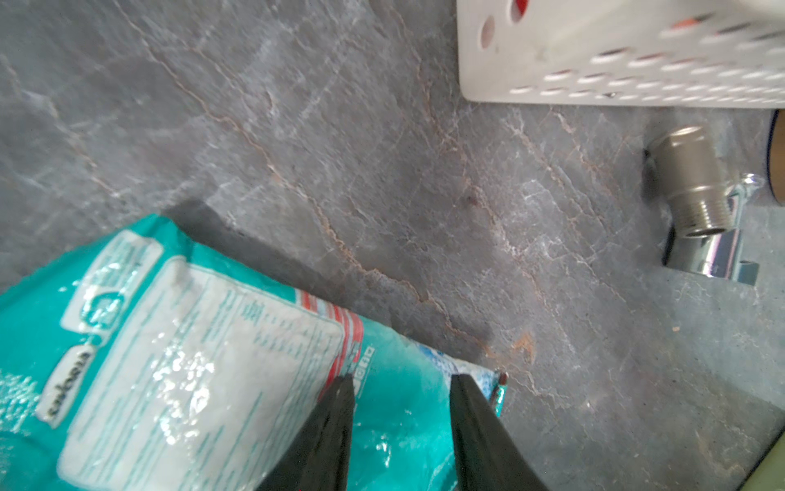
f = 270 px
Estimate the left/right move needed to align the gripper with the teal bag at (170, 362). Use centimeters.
Left: 6.0cm
